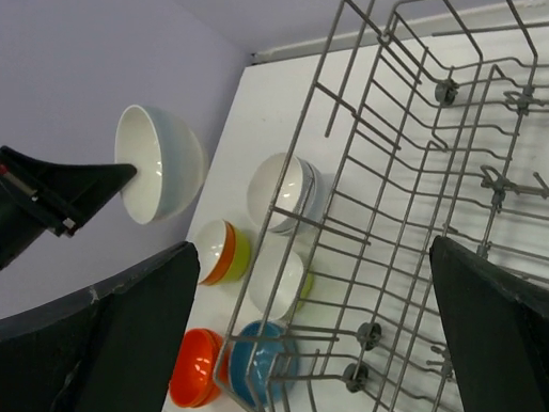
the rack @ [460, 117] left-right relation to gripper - Right.
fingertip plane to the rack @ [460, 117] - 32.4 cm.
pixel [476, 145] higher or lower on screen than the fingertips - Higher.
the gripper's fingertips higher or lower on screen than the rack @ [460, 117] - Lower.
